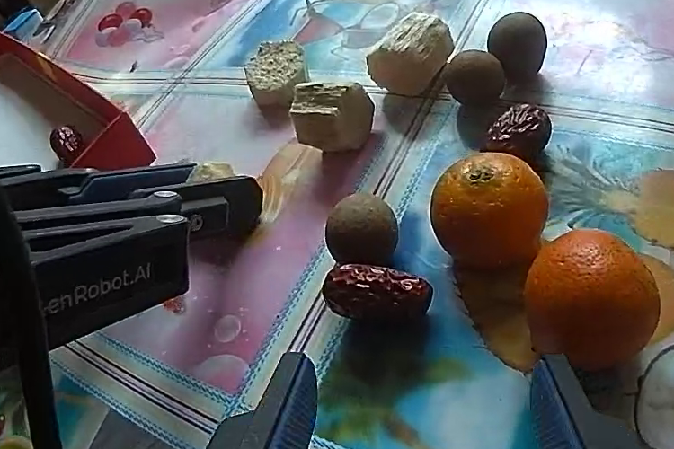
Question: Which side edge of the image does the bright orange at column 592, row 298 manage to be nearer to than the chunk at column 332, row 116, left or right? Return JSON.
Answer: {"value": "right"}

Question: After a quarter turn clockwise of the image, which of the bright orange at column 592, row 298 or the chunk lies closer to the right edge? Return JSON.
Answer: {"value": "the chunk"}

Question: Passing an item from the spot of the bright orange at column 592, row 298 to the spot of the chunk, which image direction does it move: right or left? Return JSON.
Answer: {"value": "left"}

Question: Switching sharp focus from the chunk to the bright orange at column 592, row 298, should the focus distance move farther or nearer? Return JSON.
Answer: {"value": "nearer"}

Question: Using a camera frame where z increases straight out from the lens, is the z value of the bright orange at column 592, row 298 smaller than that of the chunk? Return JSON.
Answer: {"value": "yes"}

Question: Which is nearer to bumping into the bottom border of the picture: the chunk or the bright orange at column 592, row 298? Return JSON.
Answer: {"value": "the bright orange"}

